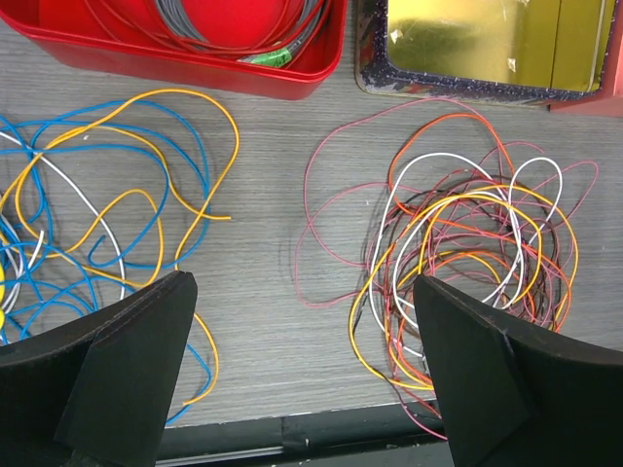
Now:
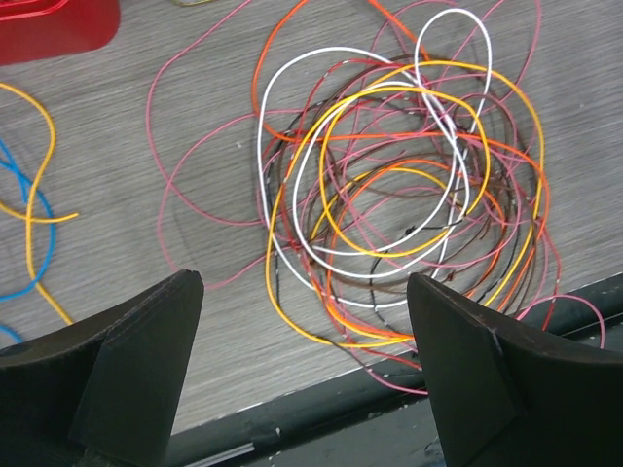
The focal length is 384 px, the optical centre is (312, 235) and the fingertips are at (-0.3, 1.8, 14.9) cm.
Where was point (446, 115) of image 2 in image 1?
[519, 227]
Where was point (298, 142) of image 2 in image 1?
[414, 215]
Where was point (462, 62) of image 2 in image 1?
[537, 194]
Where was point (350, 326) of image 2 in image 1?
[401, 366]
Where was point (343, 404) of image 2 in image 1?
[365, 431]
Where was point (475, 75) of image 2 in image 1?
[541, 205]
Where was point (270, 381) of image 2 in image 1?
[323, 396]
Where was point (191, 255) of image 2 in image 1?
[301, 276]
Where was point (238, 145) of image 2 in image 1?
[367, 203]
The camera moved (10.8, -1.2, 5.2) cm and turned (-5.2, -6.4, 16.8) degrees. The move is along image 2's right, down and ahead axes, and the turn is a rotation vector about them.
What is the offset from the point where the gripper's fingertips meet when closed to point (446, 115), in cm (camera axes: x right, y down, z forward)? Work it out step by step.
In image 1: (519, 227)
Lens distortion: small
With the camera's turn undone = (519, 227) rotated by (5.2, 6.4, -16.8) degrees = (563, 119)
Parallax in x = 563 - 446 = 117 px
Pixels from centre = 563 - 312 = 251 px
Depth = (focal length * move right - pixels from centre * move ahead) / parallax = (384 * 10.8 - 251 * 5.2) / 117 = (4147.2 - 1305.2) / 117 = 2842 / 117 = 24.3 cm
Right of the camera: about 8.6 cm
Down from the camera: about -7.7 cm
From the fingertips = (right, down, depth) - fingertips = (8.6, -7.7, 24.3) - (-0.3, 1.8, 14.9) = (8.9, -9.5, 9.4) cm
Between the fingers? no
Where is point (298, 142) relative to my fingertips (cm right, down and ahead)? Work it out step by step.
In image 1: (414, 215)
Lens distortion: small
With the camera's turn undone = (414, 215) rotated by (5.2, 6.4, -16.8) degrees = (447, 142)
Parallax in x = 447 - 298 = 149 px
Pixels from centre = 447 - 312 = 135 px
Depth = (focal length * move right - pixels from centre * move ahead) / parallax = (384 * 10.8 - 135 * 5.2) / 149 = (4147.2 - 702) / 149 = 3445.2 / 149 = 23.1 cm
Right of the camera = (x - centre x) * depth / focal length = (298 - 312) * 23.1 / 384 = -0.8 cm
Down from the camera = (y - centre y) * depth / focal length = (142 - 235) * 23.1 / 384 = -5.6 cm
From the fingertips = (right, down, depth) - fingertips = (-0.8, -5.6, 23.1) - (-0.3, 1.8, 14.9) = (-0.5, -7.4, 8.2) cm
Between the fingers? no
